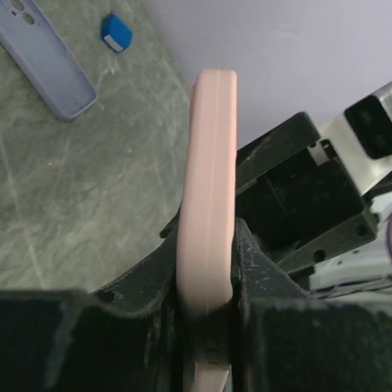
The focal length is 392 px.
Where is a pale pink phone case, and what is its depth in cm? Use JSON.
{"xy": [211, 184], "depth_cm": 9.8}
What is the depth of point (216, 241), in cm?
8.8
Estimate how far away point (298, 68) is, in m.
0.735
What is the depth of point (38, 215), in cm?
38.4
